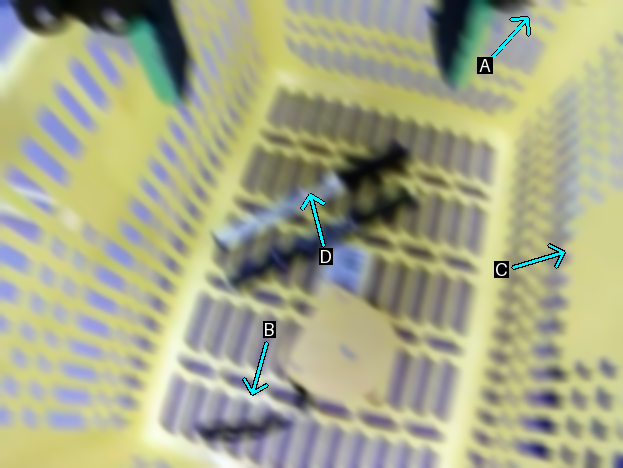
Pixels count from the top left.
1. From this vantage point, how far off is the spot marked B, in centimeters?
25.5 cm
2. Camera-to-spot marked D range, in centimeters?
28.8 cm
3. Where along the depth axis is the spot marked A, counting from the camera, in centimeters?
22.6 cm
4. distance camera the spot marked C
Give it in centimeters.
20.1 cm
